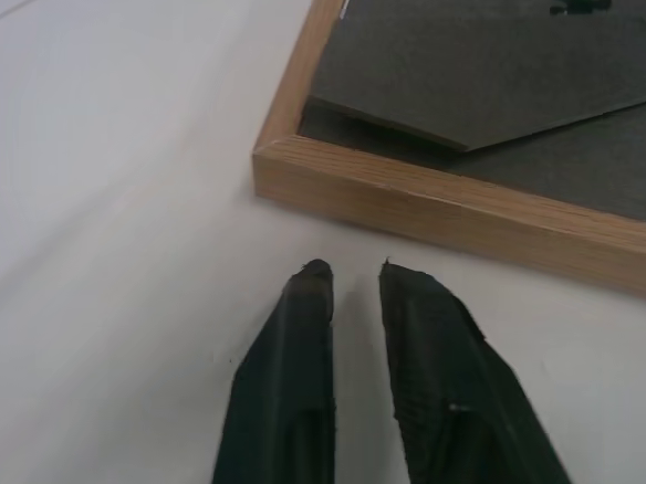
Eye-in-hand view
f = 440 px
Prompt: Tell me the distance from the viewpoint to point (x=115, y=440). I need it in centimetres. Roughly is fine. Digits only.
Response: 9

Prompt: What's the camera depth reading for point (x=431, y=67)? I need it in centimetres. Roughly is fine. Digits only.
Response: 12

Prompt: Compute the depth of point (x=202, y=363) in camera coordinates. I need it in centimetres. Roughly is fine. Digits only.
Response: 10

